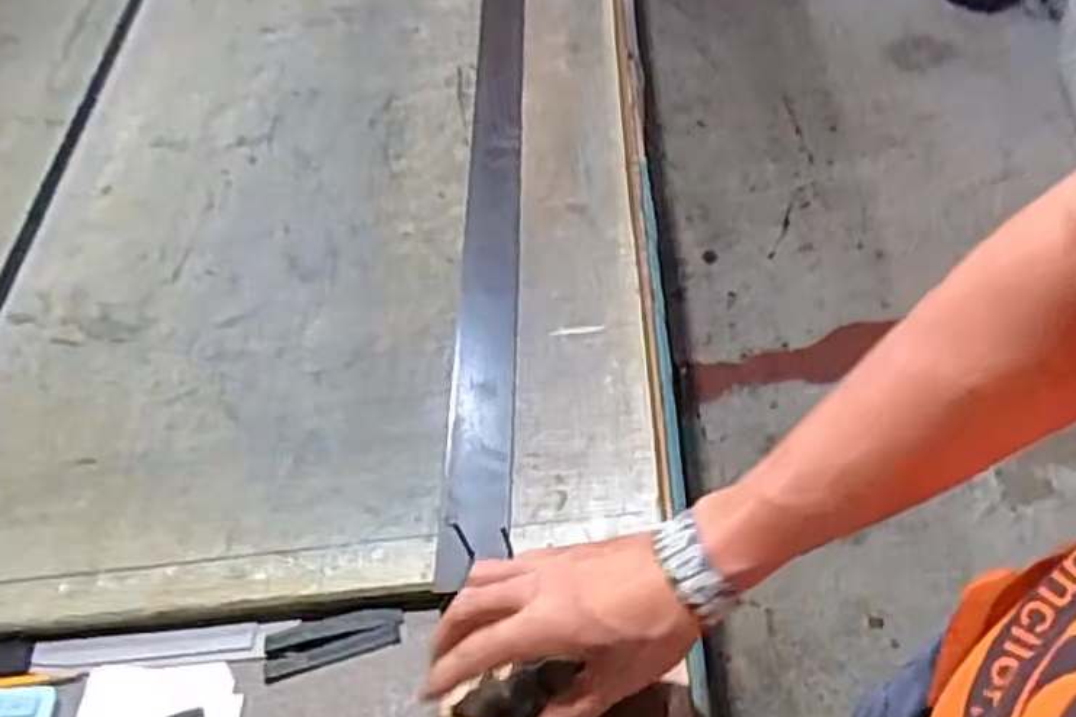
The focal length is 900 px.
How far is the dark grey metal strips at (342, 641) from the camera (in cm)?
59.3
